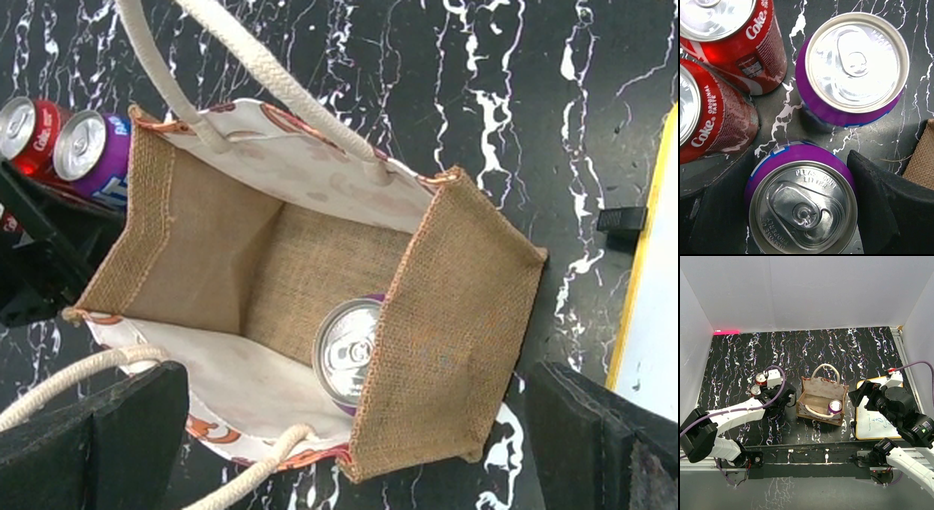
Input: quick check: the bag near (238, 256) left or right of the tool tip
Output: Left.
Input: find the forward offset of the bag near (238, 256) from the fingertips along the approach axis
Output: 0.214m.
